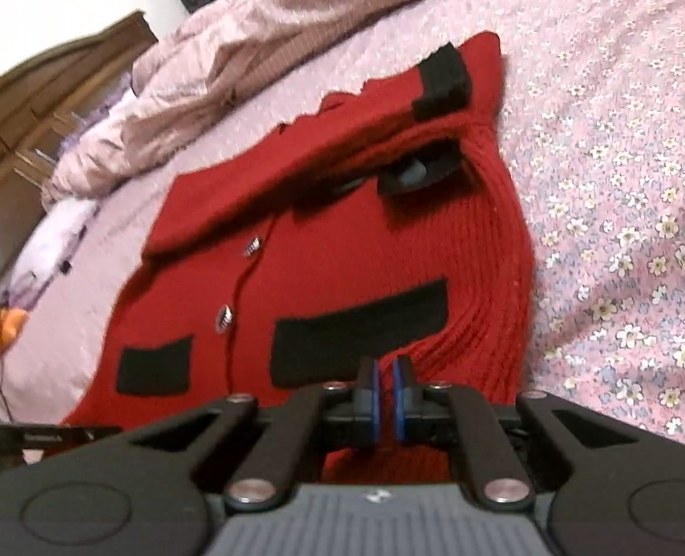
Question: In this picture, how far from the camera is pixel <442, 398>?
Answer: about 9.7 cm

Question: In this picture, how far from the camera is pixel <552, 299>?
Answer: about 19.1 cm

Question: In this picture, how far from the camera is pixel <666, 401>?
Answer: about 13.5 cm

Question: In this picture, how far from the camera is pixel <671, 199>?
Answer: about 17.2 cm

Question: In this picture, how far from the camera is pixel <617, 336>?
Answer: about 16.6 cm

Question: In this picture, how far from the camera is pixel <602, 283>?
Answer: about 17.5 cm

